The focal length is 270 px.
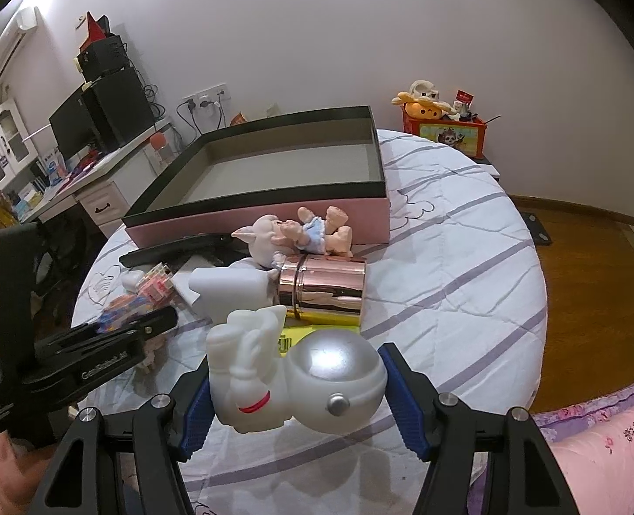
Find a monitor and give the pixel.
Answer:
[89, 124]

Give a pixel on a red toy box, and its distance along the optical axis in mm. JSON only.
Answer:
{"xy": [443, 133], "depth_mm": 890}

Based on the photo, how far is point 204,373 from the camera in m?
0.08

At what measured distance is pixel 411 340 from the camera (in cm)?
16.0

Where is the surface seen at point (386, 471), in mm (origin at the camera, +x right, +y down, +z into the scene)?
(39, 113, 107)

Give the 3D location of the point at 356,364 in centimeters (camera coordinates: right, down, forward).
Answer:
(1.4, 3.8, 8.9)

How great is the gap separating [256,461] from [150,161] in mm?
1306

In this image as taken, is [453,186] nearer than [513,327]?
No

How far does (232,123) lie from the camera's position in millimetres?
1078

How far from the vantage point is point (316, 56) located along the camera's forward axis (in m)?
0.92

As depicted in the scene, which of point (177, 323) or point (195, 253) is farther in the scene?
point (195, 253)

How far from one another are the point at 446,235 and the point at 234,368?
0.21m

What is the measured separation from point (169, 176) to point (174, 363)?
27.0 centimetres

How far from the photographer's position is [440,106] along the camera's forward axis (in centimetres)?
79.3

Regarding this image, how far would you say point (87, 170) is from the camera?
34.08 inches

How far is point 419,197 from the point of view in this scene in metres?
0.26

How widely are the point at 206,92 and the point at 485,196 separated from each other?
1.30m

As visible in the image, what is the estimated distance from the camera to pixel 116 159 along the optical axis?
0.82m

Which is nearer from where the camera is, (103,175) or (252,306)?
(252,306)
